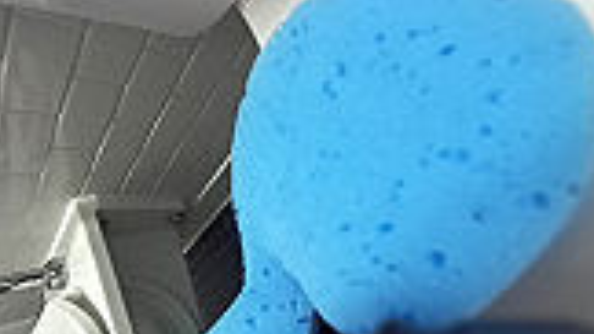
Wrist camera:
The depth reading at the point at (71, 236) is 0.712 m.
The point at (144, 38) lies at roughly 0.488 m from the camera.
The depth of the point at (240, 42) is 0.580 m.
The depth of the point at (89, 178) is 0.671 m.
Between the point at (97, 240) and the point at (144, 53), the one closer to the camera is the point at (144, 53).
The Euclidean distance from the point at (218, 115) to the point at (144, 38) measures 0.246 m.
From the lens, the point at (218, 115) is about 0.713 m away.
